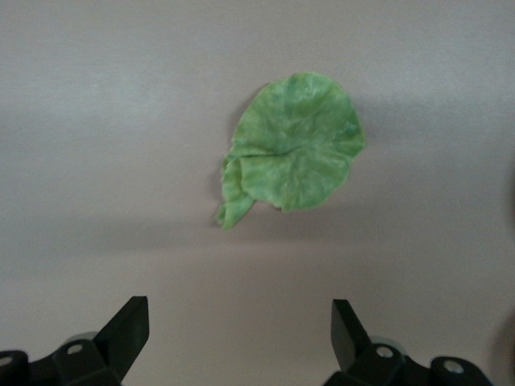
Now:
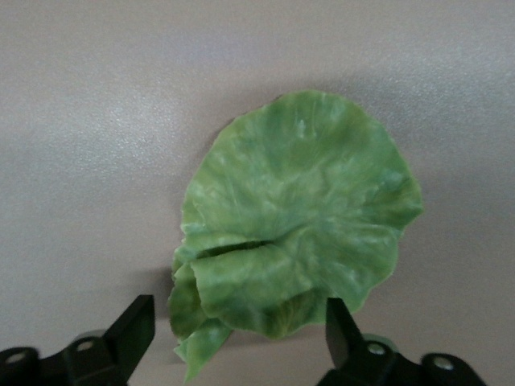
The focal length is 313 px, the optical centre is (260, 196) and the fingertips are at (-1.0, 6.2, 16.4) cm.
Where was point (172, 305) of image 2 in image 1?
[223, 182]
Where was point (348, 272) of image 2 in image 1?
[321, 178]
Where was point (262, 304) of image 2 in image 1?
[274, 185]
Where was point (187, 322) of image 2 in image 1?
[229, 194]
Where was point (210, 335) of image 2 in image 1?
[241, 204]
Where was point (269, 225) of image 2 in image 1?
[281, 145]
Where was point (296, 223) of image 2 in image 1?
[295, 145]
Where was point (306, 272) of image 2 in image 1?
[298, 174]
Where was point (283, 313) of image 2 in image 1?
[284, 193]
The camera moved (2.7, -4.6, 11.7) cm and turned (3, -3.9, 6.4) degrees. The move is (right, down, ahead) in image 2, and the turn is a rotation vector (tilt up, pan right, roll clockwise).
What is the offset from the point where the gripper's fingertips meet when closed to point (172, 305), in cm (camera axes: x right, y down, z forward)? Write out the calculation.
Same point in image 1: (223, 182)
Lens distortion: small
Corrected for the turn = (223, 182) rotated by (-3, 3.9, -6.4) degrees = (244, 201)
Shift in y = 201 - 305 = -104 px
Pixels from centre = 201 - 196 = 5 px
Depth = (focal length * move down - pixels from centre * move ahead) / shift = (313 * (-4.6) - 5 * 11.7) / (-104) = (-1439.8 - 58.5) / (-104) = -1498.3 / (-104) = 14.4 cm
Right of the camera = (x - centre x) * depth / focal length = (172 - 260) * 14.4 / 313 = -4.0 cm
Down from the camera = (y - centre y) * depth / focal length = (305 - 196) * 14.4 / 313 = 5.0 cm
From the fingertips = (right, down, depth) - fingertips = (-4.0, 5.0, 14.4) - (-1.0, 6.2, 16.4) = (-3.0, -1.2, -2.0) cm
Is that point where the fingertips would close? maybe
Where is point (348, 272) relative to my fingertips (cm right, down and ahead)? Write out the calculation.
Same point in image 1: (321, 178)
Lens distortion: small
Corrected for the turn = (321, 178) rotated by (-3, 3.9, -6.4) degrees = (342, 186)
Shift in y = 186 - 272 = -86 px
Pixels from centre = 186 - 196 = -10 px
Depth = (focal length * move down - pixels from centre * move ahead) / shift = (313 * (-4.6) - (-10) * 11.7) / (-86) = (-1439.8 - (-117)) / (-86) = -1322.8 / (-86) = 15.4 cm
Right of the camera = (x - centre x) * depth / focal length = (348 - 260) * 15.4 / 313 = 4.3 cm
Down from the camera = (y - centre y) * depth / focal length = (272 - 196) * 15.4 / 313 = 3.7 cm
From the fingertips = (right, down, depth) - fingertips = (4.3, 3.7, 15.4) - (-1.0, 6.2, 16.4) = (5.3, -2.5, -1.0) cm
Is that point where the fingertips would close? no
